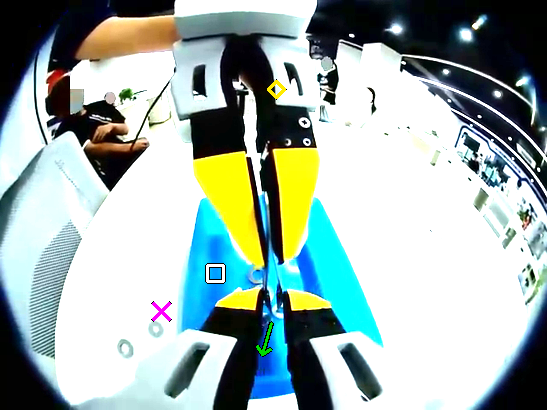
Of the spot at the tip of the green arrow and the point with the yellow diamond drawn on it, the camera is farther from the spot at the tip of the green arrow.
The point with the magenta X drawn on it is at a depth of 12.3cm.
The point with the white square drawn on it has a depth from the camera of 15.1cm.
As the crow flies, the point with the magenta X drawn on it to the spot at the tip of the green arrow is 9.9cm.
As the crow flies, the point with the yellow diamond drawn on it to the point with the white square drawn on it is 15.0cm.
